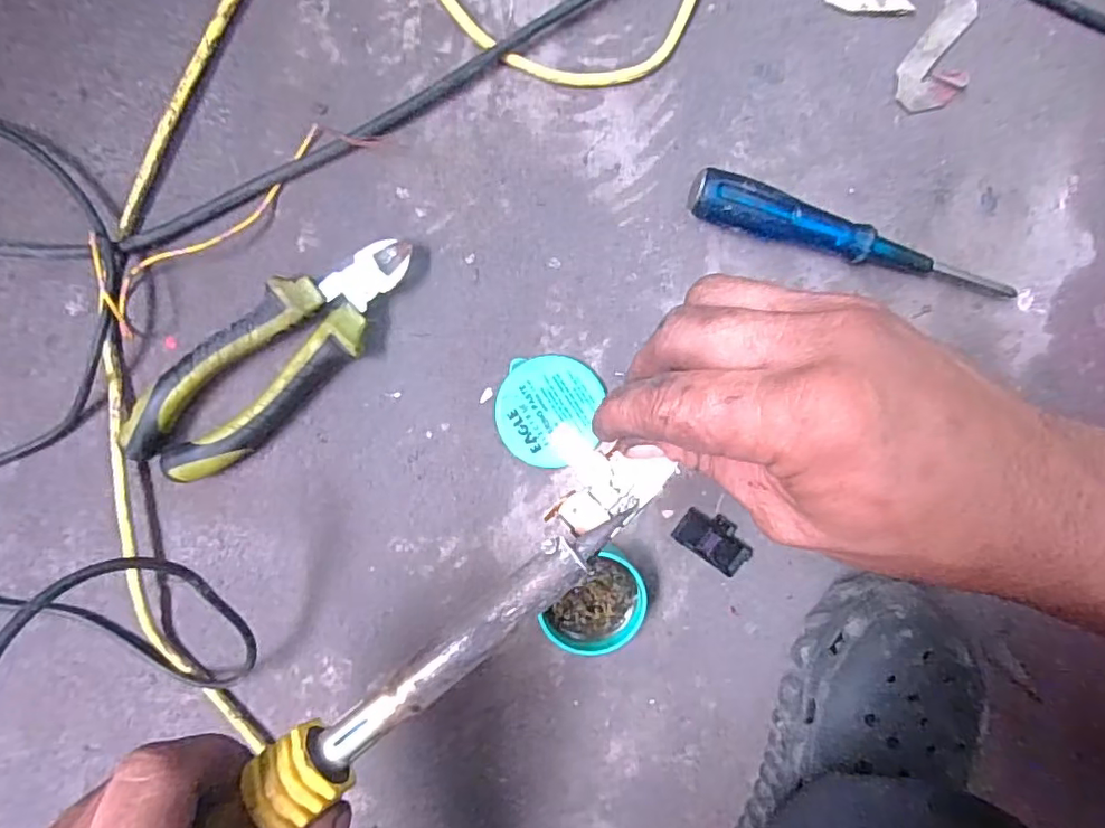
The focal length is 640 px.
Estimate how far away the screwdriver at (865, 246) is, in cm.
36.3
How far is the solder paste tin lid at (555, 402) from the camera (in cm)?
36.7
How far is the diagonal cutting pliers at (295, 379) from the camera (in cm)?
34.3
